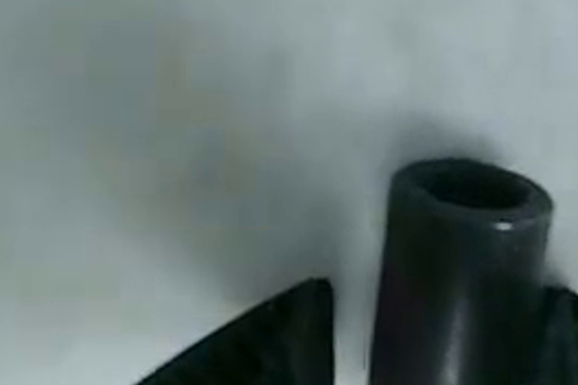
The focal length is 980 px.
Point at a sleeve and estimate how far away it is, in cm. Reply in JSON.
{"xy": [460, 327], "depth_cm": 11.0}
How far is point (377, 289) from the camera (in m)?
0.124
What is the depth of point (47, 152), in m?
0.113
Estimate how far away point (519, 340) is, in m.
0.114
